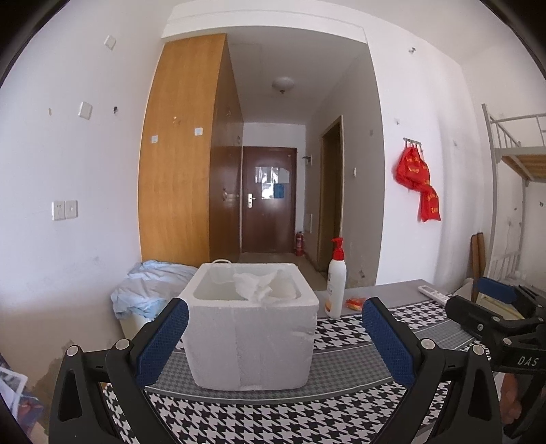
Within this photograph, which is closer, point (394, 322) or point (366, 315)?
point (394, 322)

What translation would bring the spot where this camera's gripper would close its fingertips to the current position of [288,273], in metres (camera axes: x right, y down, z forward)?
(0.025, 0.027, 0.237)

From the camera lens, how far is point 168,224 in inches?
55.52

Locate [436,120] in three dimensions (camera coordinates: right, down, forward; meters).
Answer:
(1.528, -1.109, 1.298)

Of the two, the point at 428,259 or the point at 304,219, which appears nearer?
the point at 428,259

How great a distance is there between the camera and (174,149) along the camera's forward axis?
1315 millimetres

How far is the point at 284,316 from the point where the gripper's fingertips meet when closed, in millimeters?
125

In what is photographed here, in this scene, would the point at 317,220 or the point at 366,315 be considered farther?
the point at 317,220

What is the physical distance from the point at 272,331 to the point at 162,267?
1.412m

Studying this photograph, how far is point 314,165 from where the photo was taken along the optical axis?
3253 millimetres

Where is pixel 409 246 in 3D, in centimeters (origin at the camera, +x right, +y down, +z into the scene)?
(110.7, 7.1, 147.2)

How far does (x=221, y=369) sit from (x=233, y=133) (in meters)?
2.658

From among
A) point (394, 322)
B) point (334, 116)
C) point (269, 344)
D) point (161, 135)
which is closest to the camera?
point (394, 322)

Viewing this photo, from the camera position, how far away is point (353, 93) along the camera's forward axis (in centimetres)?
166.9

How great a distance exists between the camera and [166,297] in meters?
1.018

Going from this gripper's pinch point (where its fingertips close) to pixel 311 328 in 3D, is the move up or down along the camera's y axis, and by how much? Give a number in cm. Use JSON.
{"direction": "down", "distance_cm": 8.2}

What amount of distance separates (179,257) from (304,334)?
142.8 centimetres

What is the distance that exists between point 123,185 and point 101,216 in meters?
0.308

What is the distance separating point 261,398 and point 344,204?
2.133 metres

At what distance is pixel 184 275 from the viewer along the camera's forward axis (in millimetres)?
1309

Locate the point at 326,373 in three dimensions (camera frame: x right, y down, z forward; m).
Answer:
(0.090, 0.236, 0.303)

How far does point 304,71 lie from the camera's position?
186.9 cm

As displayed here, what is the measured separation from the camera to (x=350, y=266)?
1.985 m

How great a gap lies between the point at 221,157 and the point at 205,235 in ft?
2.560

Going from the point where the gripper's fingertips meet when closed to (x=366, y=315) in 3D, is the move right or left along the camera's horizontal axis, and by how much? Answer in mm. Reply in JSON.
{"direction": "right", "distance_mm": 50}

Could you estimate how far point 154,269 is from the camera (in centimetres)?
134.4

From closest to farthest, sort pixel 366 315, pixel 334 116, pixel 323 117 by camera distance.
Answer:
pixel 366 315 → pixel 334 116 → pixel 323 117
